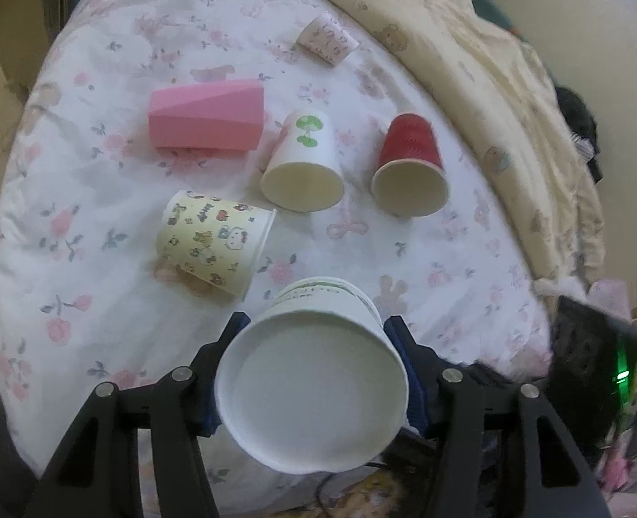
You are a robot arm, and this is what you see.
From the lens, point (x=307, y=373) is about 7 centimeters away.
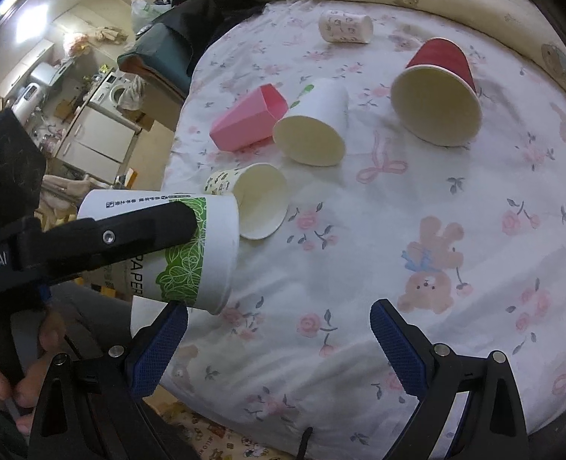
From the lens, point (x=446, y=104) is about 13 centimeters away.
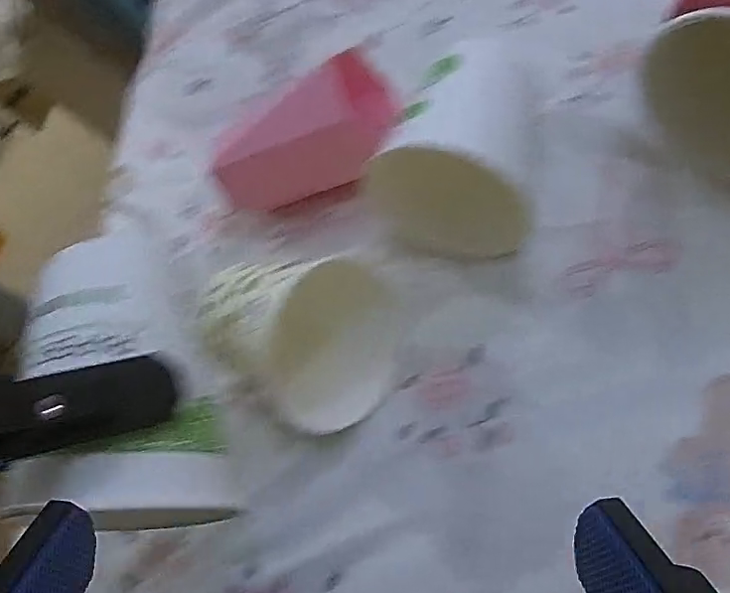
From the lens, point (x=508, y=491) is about 21 centimeters away.
